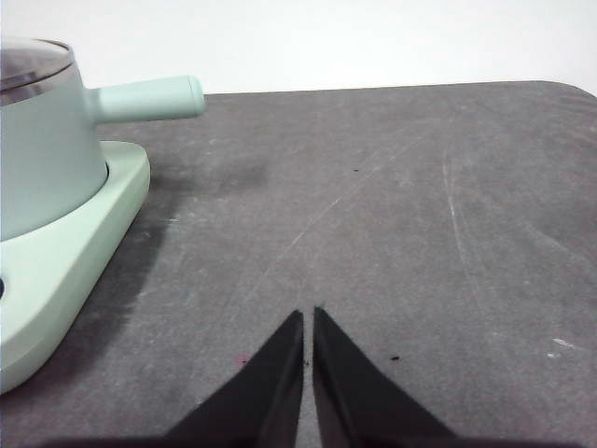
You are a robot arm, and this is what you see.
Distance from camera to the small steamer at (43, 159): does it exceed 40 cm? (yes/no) no
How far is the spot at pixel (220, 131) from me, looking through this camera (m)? It's roughly 0.564 m from the lens.
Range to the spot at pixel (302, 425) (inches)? Maybe 8.6 in.
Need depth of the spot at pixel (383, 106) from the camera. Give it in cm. About 62.9 cm.
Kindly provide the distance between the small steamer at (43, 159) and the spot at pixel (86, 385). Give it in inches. It comes to 5.6 in.
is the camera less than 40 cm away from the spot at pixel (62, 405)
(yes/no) yes
